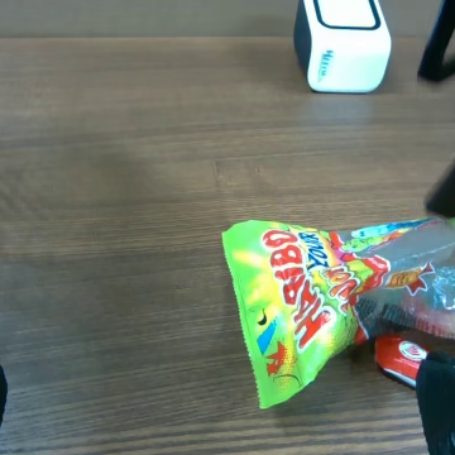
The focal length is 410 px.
Considering the scanner at [341, 44] and the bag at [329, 297], the one nearest the gripper tips turns out to be the bag.
